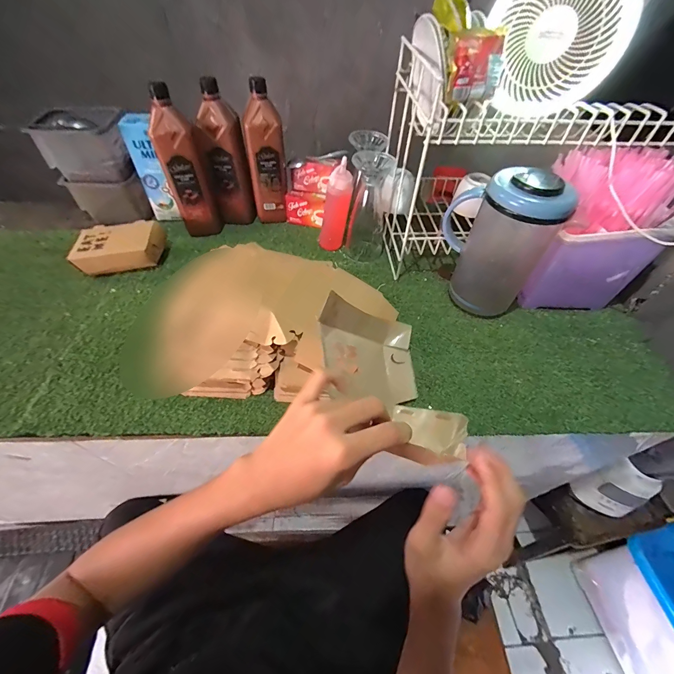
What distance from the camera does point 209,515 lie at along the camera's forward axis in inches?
10.77

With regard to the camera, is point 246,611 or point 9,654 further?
point 246,611

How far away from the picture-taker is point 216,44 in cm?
134.9

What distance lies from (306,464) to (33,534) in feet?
3.621

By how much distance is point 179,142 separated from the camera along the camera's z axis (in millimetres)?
573

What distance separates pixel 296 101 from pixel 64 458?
1.730m

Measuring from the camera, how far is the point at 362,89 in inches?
60.69

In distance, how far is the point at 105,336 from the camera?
0.541 metres

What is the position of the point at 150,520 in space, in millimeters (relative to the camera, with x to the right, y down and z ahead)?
(-174, 171, 298)

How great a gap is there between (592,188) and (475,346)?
0.272m

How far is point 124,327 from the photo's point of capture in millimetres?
552

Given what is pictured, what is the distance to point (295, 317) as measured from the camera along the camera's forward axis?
1.428 ft

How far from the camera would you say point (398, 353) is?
0.479 meters

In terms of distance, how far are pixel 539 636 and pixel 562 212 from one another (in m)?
1.383

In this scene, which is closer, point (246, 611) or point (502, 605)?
point (246, 611)

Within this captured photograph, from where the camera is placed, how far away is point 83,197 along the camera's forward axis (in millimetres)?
714

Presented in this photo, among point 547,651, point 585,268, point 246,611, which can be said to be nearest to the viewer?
point 246,611

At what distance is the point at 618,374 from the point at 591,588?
1.132m

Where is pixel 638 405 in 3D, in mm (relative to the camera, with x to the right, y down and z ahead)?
(456, 103, 484)

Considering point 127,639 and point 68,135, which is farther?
point 68,135

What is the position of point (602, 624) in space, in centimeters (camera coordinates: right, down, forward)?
(89.1, 96.4, 107.3)

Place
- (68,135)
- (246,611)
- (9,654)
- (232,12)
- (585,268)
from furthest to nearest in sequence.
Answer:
(232,12) > (68,135) > (585,268) > (246,611) > (9,654)

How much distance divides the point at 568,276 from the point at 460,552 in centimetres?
51.2
